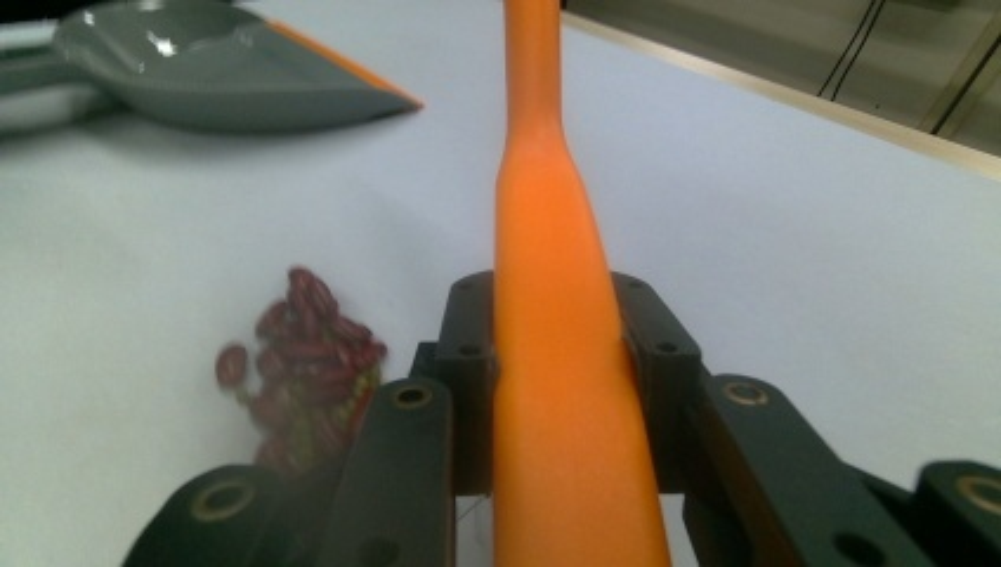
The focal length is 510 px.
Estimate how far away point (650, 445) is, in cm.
7.8
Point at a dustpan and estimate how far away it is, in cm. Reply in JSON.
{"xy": [213, 72], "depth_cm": 31.2}
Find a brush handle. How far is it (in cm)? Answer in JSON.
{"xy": [555, 355], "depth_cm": 8.2}
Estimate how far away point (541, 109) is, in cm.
11.0
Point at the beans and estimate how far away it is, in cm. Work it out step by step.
Pixel: (301, 355)
Edges: (257, 427), (349, 319)
Size in pixels = √((349 − 257)² + (427 − 319)²) = 142 px
Actual size ≈ 4.4 cm
Distance = focal length × actual size ÷ size in pixels = 510 × 4.4 ÷ 142 = 15.8 cm
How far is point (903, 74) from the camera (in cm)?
110.5
